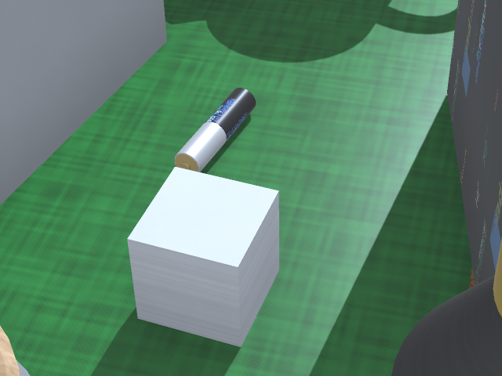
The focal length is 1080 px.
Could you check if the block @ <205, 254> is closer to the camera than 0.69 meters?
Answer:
yes
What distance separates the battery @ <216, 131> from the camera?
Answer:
0.391 meters
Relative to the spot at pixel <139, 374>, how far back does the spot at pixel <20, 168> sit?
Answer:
0.062 meters
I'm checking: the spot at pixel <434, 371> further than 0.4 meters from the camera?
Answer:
no
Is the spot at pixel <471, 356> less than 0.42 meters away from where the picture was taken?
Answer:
yes
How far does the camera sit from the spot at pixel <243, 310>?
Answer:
0.320 meters
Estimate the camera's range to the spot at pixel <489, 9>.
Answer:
0.326 meters
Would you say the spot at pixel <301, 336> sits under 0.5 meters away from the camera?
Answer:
yes
